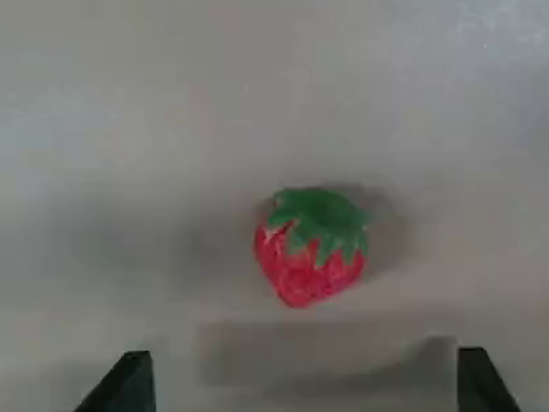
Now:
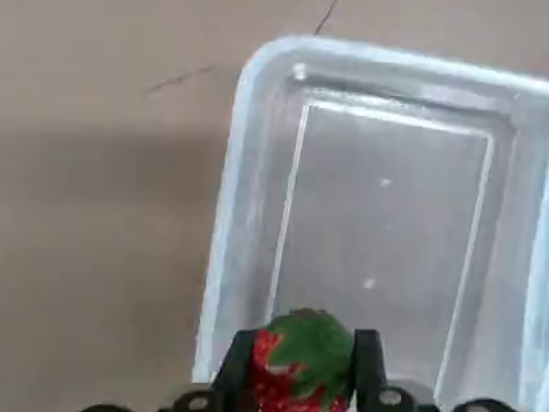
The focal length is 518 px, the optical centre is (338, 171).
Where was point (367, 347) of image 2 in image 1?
on the gripper
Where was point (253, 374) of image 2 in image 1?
on the gripper
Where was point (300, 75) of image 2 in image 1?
out of view
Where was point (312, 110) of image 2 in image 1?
out of view
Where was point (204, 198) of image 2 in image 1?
out of view
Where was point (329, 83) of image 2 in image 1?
out of view
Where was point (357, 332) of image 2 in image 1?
on the gripper
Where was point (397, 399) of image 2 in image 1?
on the gripper
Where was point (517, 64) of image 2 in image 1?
out of view
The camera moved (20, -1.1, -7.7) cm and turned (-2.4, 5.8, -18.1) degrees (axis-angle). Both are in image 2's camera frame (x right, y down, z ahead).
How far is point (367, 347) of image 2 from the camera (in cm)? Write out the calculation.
In image 1: it moves with the camera, so can't triangulate
Depth by eye ≈ 13.6 cm
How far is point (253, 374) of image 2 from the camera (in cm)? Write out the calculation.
In image 1: it moves with the camera, so can't triangulate
Depth by eye ≈ 13.2 cm
